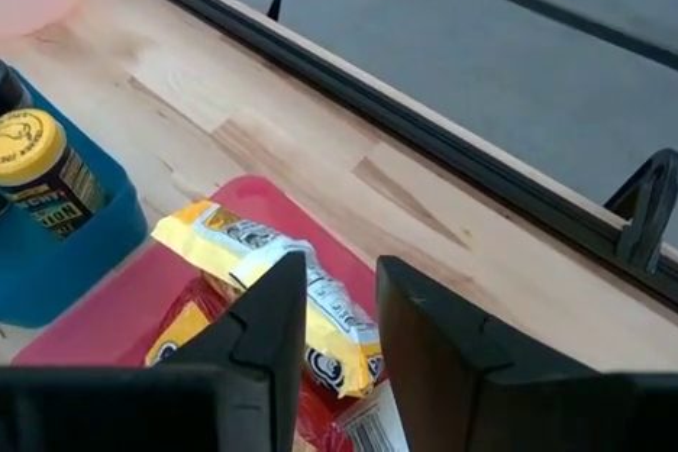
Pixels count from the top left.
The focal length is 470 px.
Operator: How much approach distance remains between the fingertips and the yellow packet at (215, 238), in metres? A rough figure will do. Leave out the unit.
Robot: 0.10
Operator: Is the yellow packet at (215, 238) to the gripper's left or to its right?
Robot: left
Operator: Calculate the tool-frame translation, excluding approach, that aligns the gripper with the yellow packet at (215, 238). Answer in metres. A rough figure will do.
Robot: left: 0.05, down: 0.04
